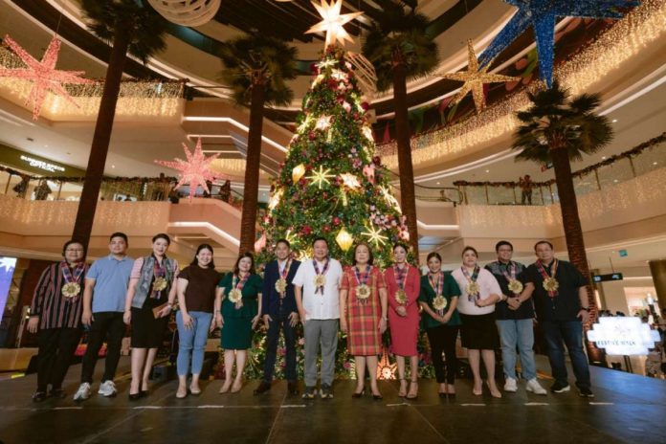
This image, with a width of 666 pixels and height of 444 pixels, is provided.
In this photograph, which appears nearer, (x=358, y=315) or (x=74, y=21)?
(x=358, y=315)

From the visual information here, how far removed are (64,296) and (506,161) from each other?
17.1 m

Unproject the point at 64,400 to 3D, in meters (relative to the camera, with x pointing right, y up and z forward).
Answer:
(-3.03, -2.02, 3.72)

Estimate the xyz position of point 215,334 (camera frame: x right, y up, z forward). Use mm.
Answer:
(-4362, -4184, 12250)

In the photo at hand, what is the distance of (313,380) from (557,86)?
11.0 metres

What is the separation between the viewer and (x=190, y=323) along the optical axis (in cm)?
391

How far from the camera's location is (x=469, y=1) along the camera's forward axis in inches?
749

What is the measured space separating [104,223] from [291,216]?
10.9 metres

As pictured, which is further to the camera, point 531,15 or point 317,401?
point 531,15

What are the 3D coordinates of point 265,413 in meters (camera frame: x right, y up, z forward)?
(-0.65, -1.85, 3.17)

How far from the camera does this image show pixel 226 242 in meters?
12.9

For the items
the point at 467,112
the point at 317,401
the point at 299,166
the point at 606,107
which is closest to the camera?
the point at 317,401

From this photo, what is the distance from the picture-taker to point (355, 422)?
290 centimetres

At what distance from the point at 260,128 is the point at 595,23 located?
1608 cm

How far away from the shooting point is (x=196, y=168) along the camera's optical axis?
13.1m

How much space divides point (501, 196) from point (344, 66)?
10.4 m

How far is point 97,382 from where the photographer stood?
16.2ft

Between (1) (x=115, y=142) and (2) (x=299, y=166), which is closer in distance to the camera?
(2) (x=299, y=166)

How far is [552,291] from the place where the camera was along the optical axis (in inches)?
164

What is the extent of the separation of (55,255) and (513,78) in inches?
796

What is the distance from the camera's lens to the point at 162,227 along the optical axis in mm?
12891

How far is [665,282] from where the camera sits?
639 inches

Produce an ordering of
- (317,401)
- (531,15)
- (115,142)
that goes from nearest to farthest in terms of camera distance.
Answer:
(317,401), (531,15), (115,142)
